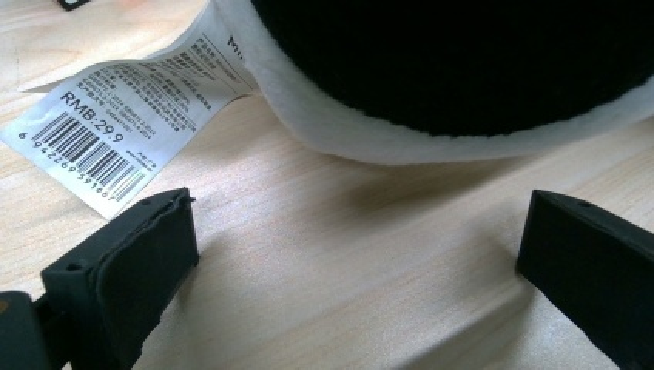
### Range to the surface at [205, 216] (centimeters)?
about 10.3 centimeters

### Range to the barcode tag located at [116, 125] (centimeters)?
about 10.2 centimeters

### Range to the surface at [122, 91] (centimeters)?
about 9.9 centimeters

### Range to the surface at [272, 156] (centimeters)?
about 11.3 centimeters

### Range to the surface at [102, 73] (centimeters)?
about 9.4 centimeters

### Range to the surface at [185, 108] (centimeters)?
about 11.3 centimeters

